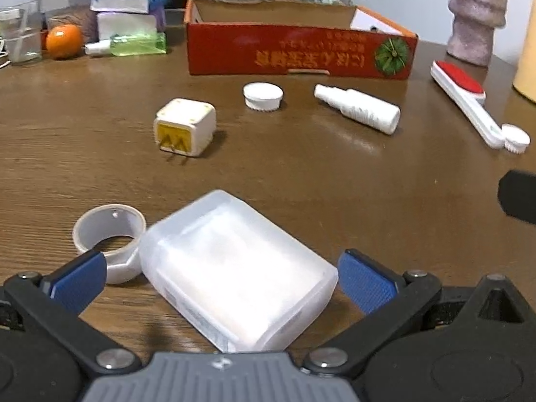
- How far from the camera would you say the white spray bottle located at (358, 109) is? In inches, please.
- Maybe 13.9 inches.
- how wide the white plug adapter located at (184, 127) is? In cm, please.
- 5.3 centimetres, roughly.
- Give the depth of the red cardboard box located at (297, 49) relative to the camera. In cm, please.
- It's about 45.2 centimetres away.
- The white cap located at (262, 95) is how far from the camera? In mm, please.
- The camera is 379 millimetres from the white cap located at (262, 95).
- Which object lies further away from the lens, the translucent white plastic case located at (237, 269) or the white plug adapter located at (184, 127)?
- That would be the white plug adapter.
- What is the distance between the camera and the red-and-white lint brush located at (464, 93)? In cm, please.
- Estimated at 40.0 centimetres.
